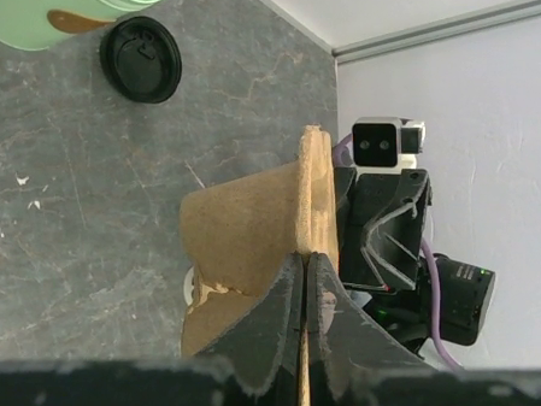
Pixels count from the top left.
**Is it the case that the surface at (x=266, y=201) is closer to the camera than the loose round black plastic lid located at (x=141, y=59)?**
Yep

**whats closer to the camera the surface at (x=319, y=307) or the surface at (x=148, y=168)**
The surface at (x=319, y=307)

**Need the farther of the surface at (x=506, y=42) and the surface at (x=230, y=346) from the camera.**
The surface at (x=506, y=42)

**Given the surface at (x=178, y=45) and the surface at (x=117, y=184), return the one closer to the camera.**
The surface at (x=117, y=184)

**If I drew a straight line from the loose round black plastic lid located at (x=141, y=59) to the surface at (x=266, y=201), how long would it be (centimetres)?**
~47.8 cm

**What is the true 3D distance from the surface at (x=178, y=45) to the surface at (x=506, y=42) (centimetres)?**
~57.1 cm

